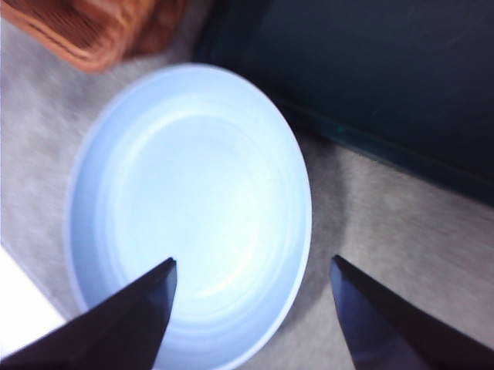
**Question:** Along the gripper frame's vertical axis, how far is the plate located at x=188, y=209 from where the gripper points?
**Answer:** 3.4 cm down

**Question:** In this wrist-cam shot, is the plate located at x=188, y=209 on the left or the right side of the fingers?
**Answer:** Left

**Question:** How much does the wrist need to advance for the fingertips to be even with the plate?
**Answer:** 11.9 cm

